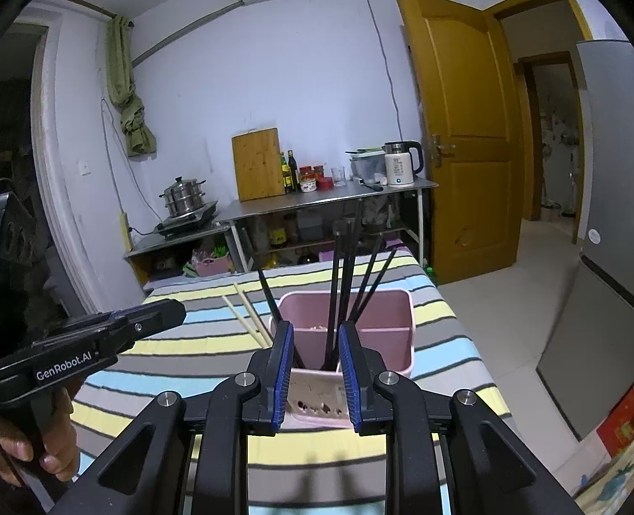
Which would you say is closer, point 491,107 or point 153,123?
point 491,107

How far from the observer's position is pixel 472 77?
1058 millimetres

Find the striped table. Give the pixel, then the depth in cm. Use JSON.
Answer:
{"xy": [446, 319], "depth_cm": 39.1}

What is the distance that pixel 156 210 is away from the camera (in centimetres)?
161.2

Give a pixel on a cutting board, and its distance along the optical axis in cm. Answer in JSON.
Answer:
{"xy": [258, 164], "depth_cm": 153.9}

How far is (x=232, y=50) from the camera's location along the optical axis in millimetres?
1243

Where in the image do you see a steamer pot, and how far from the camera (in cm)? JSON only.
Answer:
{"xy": [184, 198], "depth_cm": 132.6}

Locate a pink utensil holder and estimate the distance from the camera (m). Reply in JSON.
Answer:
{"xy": [387, 344], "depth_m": 0.252}

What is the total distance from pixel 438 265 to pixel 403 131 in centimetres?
93.3

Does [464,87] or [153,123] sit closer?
[464,87]

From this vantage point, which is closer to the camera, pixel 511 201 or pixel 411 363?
pixel 411 363

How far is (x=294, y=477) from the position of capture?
20.8 cm

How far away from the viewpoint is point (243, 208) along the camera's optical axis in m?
1.399

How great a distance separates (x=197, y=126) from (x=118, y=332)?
5.812ft

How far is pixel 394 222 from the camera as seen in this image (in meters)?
1.607

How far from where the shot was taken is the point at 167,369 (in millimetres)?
386

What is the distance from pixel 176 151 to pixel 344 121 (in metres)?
1.155

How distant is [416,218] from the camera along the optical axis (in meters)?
1.485

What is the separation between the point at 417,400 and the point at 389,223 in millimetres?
1620

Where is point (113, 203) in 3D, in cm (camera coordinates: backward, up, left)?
(-116.2, 33.0, 120.4)

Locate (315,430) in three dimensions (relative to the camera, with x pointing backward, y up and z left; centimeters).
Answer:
(-26.5, -21.2, 0.1)
